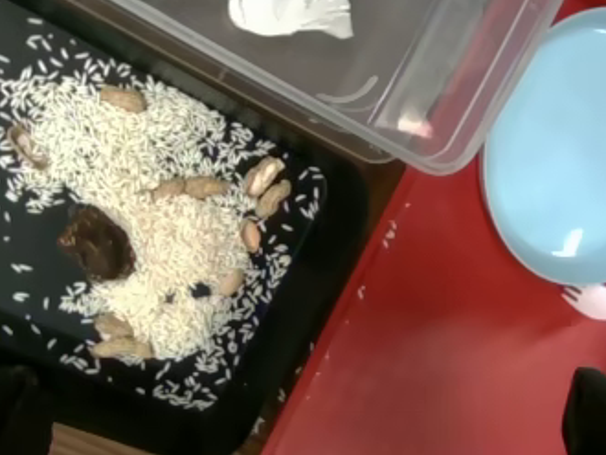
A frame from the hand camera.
With respect to the fingers, the plate at (594,147) is located on the right.
The forward distance from the fingertips along the tool axis to the plate at (594,147) is 313 millimetres.
